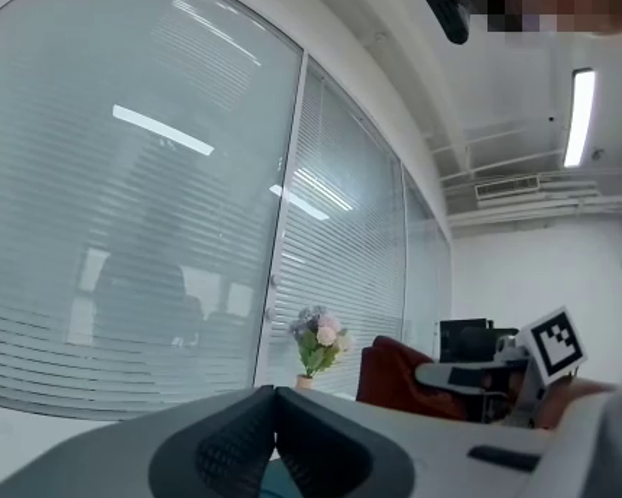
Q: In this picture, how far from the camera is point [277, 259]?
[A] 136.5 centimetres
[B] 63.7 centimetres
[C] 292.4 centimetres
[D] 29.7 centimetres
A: B
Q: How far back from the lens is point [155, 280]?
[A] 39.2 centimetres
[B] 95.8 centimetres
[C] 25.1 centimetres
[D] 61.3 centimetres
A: A
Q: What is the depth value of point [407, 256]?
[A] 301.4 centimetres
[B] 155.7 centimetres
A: B
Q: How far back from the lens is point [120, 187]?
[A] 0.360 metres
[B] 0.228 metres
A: A
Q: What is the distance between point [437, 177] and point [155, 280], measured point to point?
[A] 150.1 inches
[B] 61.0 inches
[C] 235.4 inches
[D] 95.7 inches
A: A
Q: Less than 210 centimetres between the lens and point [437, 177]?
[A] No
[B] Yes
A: A
